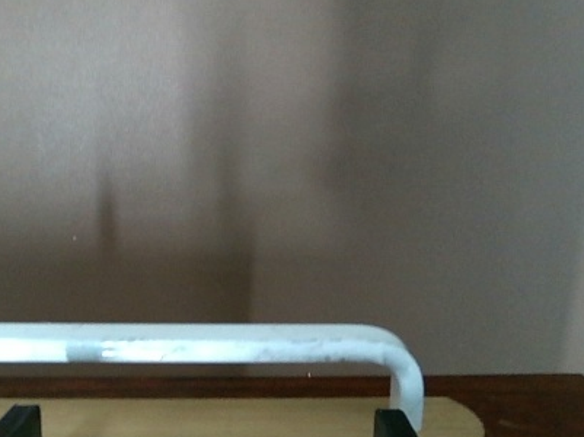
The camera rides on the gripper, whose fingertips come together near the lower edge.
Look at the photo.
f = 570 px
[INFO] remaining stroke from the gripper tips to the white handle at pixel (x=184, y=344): 9 millimetres
